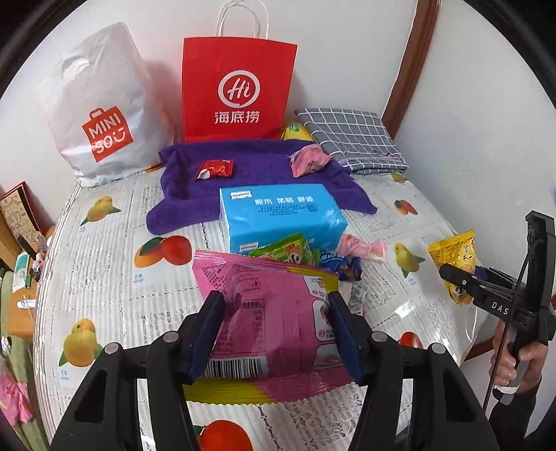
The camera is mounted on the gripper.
Which would the camera see as farther away: the purple towel located at (257, 167) or the fruit-print tablecloth located at (104, 278)? Answer: The more distant is the purple towel.
Is the red paper bag located at (236, 90) or the folded grey plaid cloth located at (351, 139) the nearer one? Answer: The red paper bag is in front.
Determine the distance from the red paper bag located at (236, 90) to the surface at (343, 92). Measure in inches. Answer: They're about 14.5 inches apart.
Depth-wise, how much farther is the pink packet located at (309, 160) than the yellow bag located at (452, 253)? Measure in inches. Answer: Something like 8.4 inches.
For this image, determine the depth of the surface at (129, 206). Measure in inches. Answer: Roughly 11.8 inches.
Is the red packet located at (215, 169) nearer to the point the photo was taken from than the surface at (142, 322)? Answer: no
